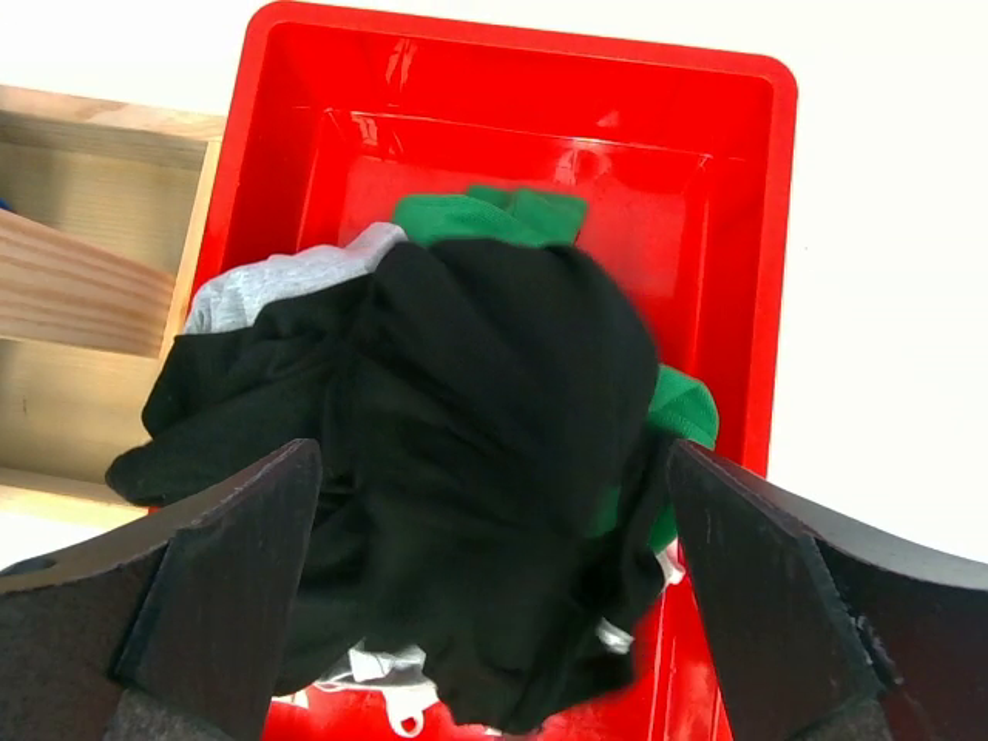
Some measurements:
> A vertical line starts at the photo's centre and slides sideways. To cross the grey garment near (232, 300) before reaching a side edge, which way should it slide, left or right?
left
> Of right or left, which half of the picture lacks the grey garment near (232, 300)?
right
